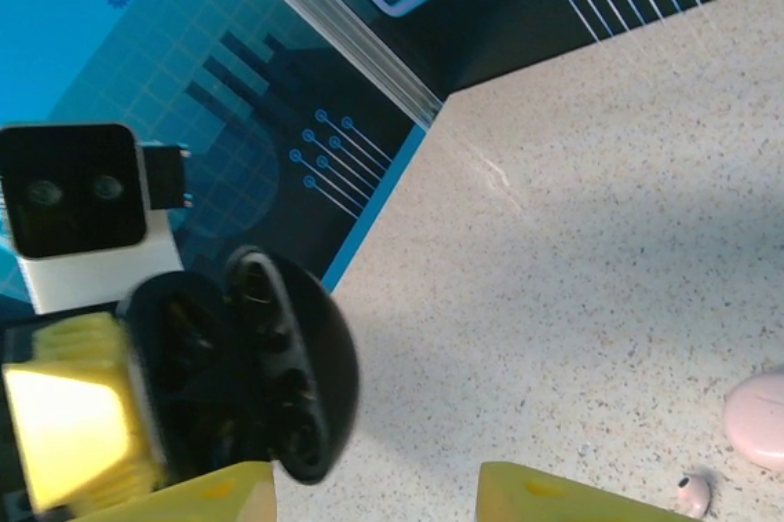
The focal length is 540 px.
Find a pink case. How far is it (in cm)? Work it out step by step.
Pixel: (768, 420)
Edges: (764, 373), (764, 467)
Apparent span = 467 - 373 = 94 px
Actual span ≈ 4.6 cm
Depth = focal length · actual span / apparent span = 540 · 4.6 / 94 = 26.4 cm
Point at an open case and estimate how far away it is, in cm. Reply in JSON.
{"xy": [256, 367], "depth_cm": 10.9}
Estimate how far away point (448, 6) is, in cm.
66.7
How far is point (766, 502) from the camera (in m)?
0.257
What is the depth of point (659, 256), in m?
0.378
